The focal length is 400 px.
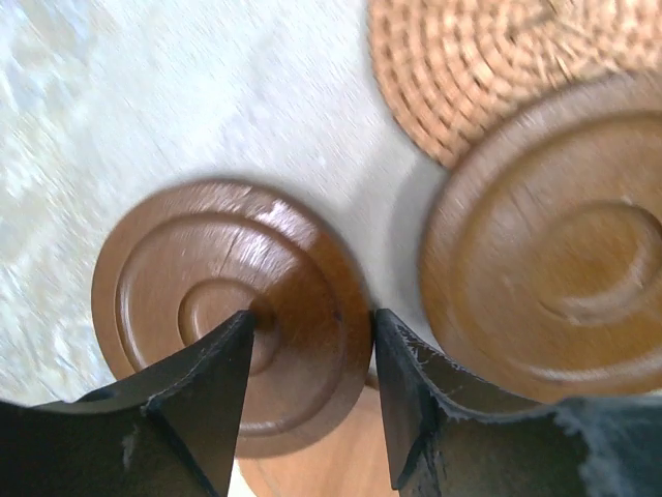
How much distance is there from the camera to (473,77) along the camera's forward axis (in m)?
0.12

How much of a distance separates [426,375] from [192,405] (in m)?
0.05

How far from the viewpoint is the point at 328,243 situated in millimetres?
138

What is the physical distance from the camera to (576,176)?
0.395 feet

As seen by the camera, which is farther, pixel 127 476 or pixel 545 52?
pixel 545 52

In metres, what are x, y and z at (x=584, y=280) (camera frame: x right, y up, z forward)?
(0.080, -0.009, 0.129)

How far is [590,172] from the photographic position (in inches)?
4.71

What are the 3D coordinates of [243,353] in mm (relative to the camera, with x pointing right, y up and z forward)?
(-29, -32, 125)

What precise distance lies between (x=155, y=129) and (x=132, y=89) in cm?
1.5

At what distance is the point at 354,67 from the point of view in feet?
0.41

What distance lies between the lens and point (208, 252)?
0.474ft

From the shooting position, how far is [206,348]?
10.4 cm

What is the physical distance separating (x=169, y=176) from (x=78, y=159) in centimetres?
3.6

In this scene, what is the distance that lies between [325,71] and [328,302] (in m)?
0.08

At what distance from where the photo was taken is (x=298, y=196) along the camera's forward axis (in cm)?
14.2

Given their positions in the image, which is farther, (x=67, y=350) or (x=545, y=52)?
(x=67, y=350)

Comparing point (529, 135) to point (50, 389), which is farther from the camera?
point (50, 389)

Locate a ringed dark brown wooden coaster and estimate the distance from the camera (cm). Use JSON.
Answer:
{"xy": [233, 304], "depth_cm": 15.0}

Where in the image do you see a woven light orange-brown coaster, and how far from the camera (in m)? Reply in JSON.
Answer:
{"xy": [486, 62], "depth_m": 0.119}
